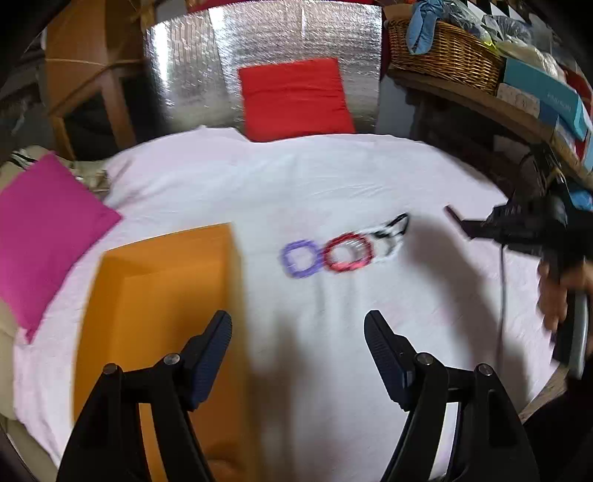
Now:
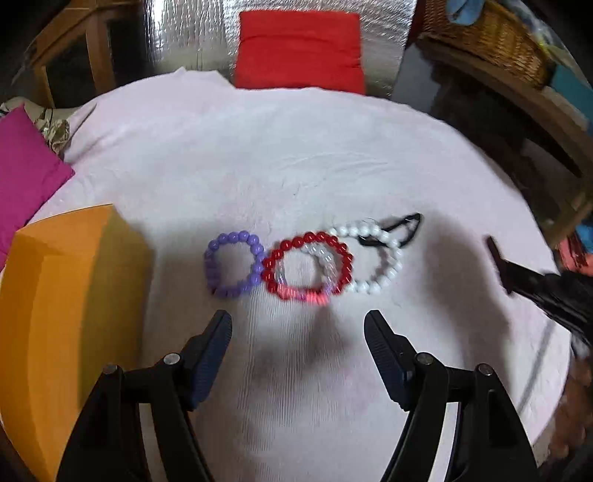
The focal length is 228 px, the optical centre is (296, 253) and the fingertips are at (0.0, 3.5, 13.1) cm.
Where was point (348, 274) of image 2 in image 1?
[371, 252]
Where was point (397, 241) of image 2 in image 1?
[395, 231]
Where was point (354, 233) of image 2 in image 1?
[370, 231]
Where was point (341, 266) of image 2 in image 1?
[367, 248]
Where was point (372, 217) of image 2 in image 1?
[379, 221]
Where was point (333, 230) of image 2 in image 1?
[356, 232]
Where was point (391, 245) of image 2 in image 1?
[392, 234]
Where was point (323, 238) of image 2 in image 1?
[352, 237]
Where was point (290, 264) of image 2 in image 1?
[336, 254]
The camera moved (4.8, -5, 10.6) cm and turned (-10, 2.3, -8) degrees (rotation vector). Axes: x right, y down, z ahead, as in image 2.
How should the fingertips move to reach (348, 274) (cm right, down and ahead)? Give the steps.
In image 1: (371, 252)
Lens distortion: small
Without the rotation = (371, 252) rotated by (10, -2.3, 8) degrees = (364, 222)
Shift in y = 222 − 274 = -52 px
Pixels from centre = 222 − 253 = -31 px
Depth = (focal length × move down − pixels from centre × move ahead) / shift = (228 × (-5) − (-31) × 10.6) / (-52) = (-1140 − (-328.6)) / (-52) = -811.4 / (-52) = 15.6 cm
Right of the camera ≈ 3.7 cm
Down from the camera ≈ 1.5 cm
Offset = (right, down, depth) − fingertips = (3.7, 1.5, 15.6) − (0.0, 3.5, 13.1) = (3.7, -2.0, 2.5) cm
If I closed now, would that point be between the fingertips? no
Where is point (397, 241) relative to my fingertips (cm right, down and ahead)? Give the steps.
In image 1: (395, 231)
Lens distortion: small
Without the rotation = (395, 231) rotated by (10, -2.3, 8) degrees = (392, 204)
Shift in y = 204 − 241 = -37 px
Pixels from centre = 204 − 253 = -49 px
Depth = (focal length × move down − pixels from centre × move ahead) / shift = (228 × (-5) − (-49) × 10.6) / (-37) = (-1140 − (-519.4)) / (-37) = -620.6 / (-37) = 16.8 cm
Right of the camera ≈ 8.0 cm
Down from the camera ≈ -0.9 cm
Offset = (right, down, depth) − fingertips = (8.0, -0.9, 16.8) − (0.0, 3.5, 13.1) = (8.0, -4.4, 3.7) cm
If I closed now, would that point be between the fingertips? no
